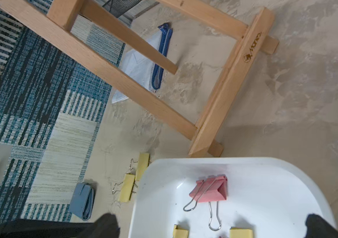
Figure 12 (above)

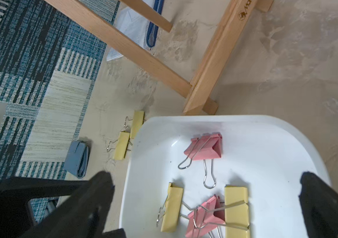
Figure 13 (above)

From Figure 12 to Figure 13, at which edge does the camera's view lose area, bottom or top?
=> Top.
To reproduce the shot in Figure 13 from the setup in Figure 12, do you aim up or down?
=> Down.
